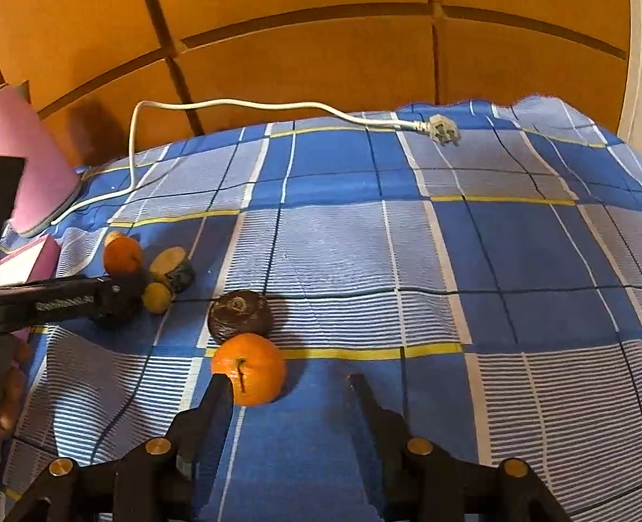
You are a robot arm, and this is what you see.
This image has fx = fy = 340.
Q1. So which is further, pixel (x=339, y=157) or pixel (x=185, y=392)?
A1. pixel (x=339, y=157)

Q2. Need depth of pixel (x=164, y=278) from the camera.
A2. about 237 millimetres

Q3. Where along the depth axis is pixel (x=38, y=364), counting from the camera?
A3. about 204 millimetres

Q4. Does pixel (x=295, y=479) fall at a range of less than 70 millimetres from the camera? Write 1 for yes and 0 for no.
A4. 0

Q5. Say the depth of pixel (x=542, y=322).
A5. about 189 millimetres

